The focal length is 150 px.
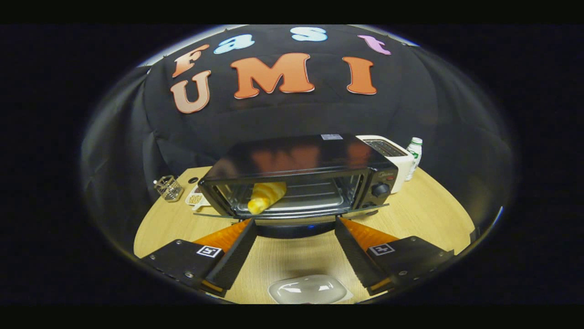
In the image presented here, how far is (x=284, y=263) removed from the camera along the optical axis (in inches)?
9.57

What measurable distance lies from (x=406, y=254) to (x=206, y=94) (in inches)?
36.15

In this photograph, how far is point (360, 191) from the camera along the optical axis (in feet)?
0.823

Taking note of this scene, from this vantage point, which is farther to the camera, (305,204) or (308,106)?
(308,106)

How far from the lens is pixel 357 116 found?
0.690 metres

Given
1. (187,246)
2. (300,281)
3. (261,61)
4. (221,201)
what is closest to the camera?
(187,246)

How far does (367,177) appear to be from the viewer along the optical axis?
9.19 inches

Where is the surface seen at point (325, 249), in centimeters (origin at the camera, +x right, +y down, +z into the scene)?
(6.2, 18.9, 26.6)

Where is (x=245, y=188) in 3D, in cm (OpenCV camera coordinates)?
(-13.5, 5.5, 38.1)

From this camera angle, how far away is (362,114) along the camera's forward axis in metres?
0.685

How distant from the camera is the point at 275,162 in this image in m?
0.271

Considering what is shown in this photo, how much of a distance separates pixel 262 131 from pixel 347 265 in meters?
0.738

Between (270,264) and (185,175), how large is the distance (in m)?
0.698

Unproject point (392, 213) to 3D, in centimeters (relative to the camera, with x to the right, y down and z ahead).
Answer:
(25.9, 13.1, 32.5)

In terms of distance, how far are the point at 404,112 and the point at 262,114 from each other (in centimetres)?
81.9

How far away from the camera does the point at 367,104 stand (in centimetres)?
64.6

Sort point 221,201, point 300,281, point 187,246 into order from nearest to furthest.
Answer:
point 187,246 < point 300,281 < point 221,201

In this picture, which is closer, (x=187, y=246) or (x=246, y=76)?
(x=187, y=246)

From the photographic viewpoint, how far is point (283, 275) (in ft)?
0.710

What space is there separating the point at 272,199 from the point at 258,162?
95mm

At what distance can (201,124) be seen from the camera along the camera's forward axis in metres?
0.691

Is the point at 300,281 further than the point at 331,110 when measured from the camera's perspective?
No

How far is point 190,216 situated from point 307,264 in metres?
0.385
